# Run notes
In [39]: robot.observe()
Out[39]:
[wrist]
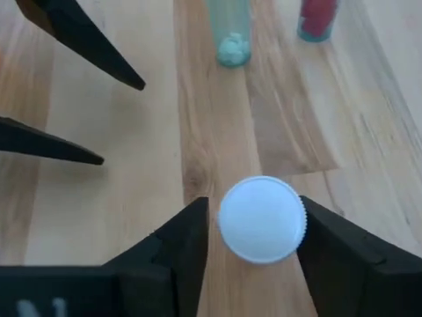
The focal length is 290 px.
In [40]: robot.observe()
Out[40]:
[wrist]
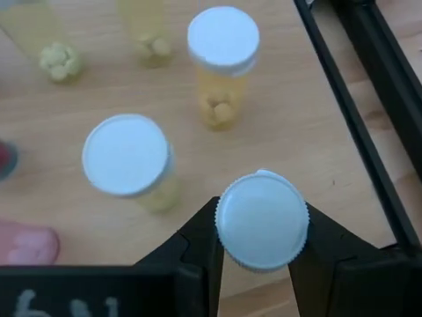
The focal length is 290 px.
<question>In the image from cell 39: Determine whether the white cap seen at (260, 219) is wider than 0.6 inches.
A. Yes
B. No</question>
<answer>A</answer>
